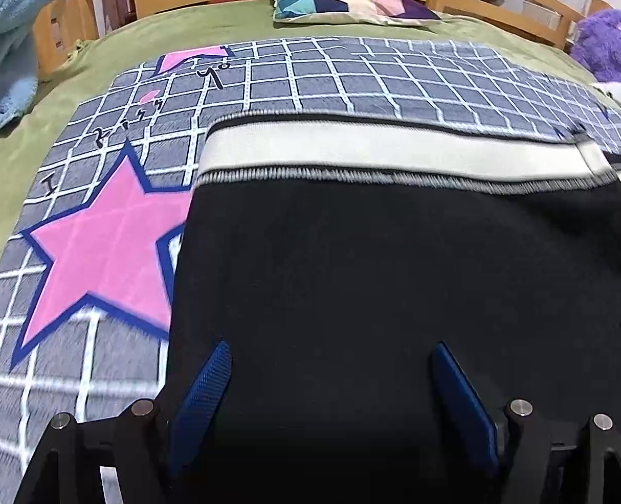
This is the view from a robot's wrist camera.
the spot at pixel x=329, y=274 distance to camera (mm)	134
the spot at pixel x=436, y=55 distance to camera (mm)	383
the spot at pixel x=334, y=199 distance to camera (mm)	154
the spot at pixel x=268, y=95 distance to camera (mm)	254
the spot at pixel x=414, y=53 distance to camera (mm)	381
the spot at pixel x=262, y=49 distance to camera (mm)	371
